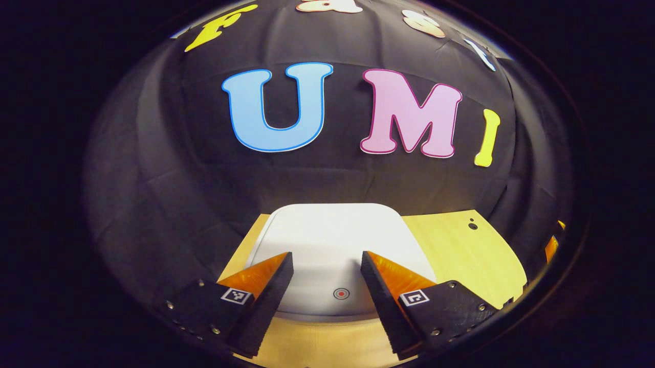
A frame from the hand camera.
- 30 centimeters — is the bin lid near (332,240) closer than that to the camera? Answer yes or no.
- yes
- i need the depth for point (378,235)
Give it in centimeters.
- approx. 20.5 centimeters
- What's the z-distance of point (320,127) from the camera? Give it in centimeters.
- approx. 44.0 centimeters
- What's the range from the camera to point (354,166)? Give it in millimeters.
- approx. 528 millimeters
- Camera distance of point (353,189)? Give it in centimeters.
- approx. 59.0 centimeters
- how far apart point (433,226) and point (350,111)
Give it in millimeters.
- approx. 618 millimeters
